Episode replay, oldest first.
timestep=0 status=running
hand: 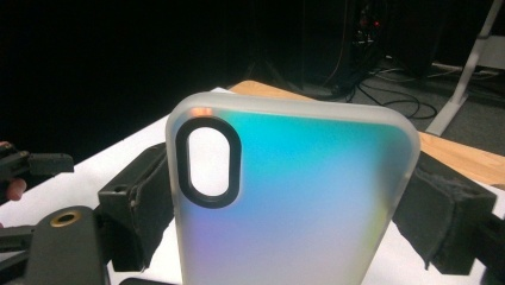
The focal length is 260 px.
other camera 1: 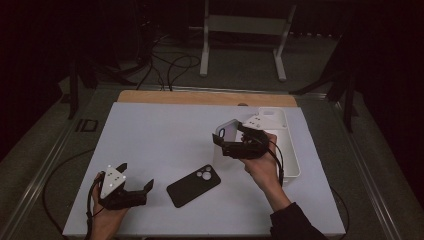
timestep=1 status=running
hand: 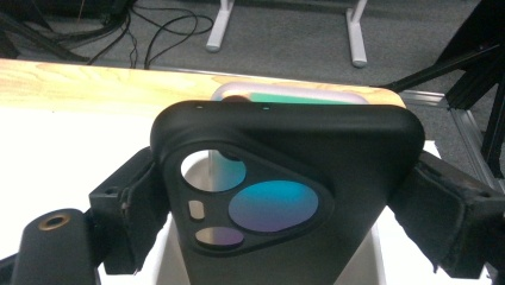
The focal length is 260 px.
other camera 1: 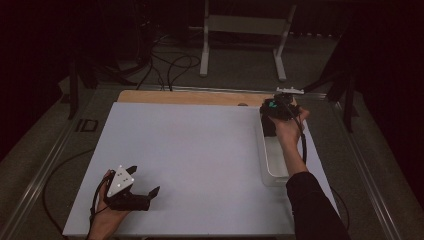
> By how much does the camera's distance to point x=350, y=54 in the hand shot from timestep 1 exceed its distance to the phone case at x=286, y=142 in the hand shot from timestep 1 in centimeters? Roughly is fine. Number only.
131
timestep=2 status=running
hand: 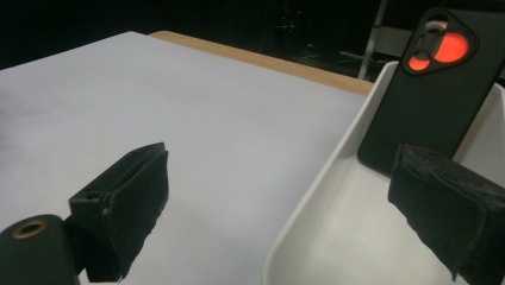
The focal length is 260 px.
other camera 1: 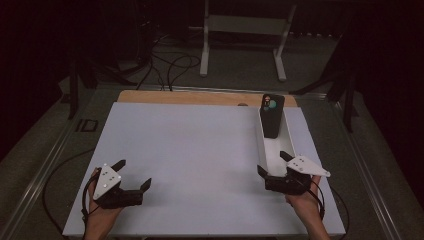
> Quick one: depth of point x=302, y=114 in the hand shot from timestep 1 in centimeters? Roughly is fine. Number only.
7
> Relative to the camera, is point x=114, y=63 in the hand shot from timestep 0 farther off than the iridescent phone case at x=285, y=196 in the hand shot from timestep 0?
yes
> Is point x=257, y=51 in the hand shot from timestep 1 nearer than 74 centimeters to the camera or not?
no
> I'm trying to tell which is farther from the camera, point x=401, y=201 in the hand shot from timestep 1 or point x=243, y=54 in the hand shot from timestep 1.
point x=243, y=54 in the hand shot from timestep 1
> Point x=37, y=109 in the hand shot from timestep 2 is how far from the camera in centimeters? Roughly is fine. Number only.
36
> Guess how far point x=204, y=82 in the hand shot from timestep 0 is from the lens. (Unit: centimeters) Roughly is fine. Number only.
141
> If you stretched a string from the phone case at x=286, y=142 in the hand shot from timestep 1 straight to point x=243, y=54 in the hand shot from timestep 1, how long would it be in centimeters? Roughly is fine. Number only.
136
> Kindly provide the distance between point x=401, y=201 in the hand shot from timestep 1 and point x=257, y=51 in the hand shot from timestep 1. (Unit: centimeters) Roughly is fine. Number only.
137
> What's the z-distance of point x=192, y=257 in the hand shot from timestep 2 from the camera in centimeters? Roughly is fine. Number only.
20
